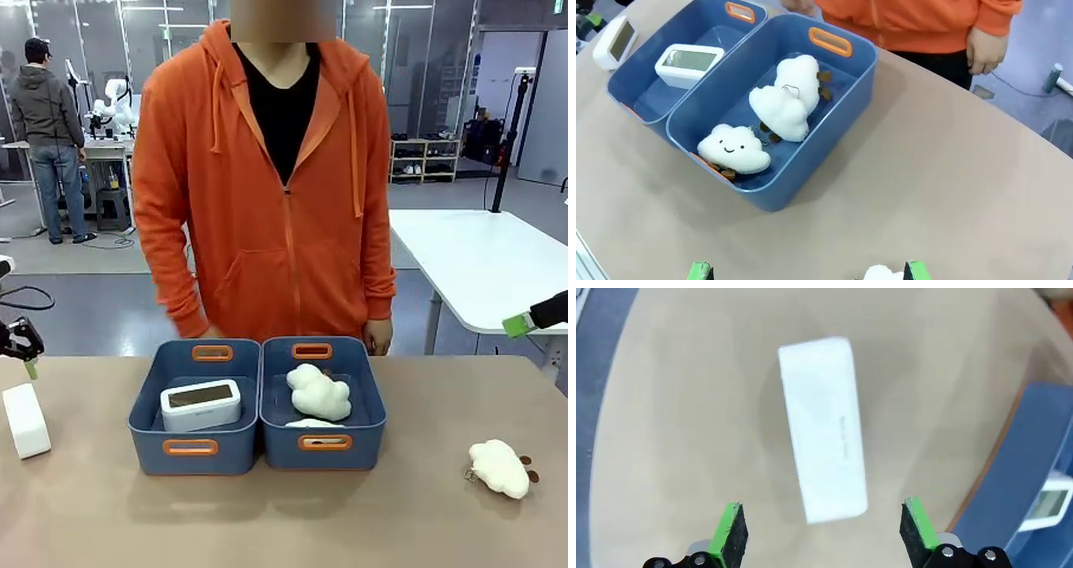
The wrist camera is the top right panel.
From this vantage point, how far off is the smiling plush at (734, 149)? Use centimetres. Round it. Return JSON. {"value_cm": 45}
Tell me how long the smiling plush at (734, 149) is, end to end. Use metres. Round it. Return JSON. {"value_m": 0.10}
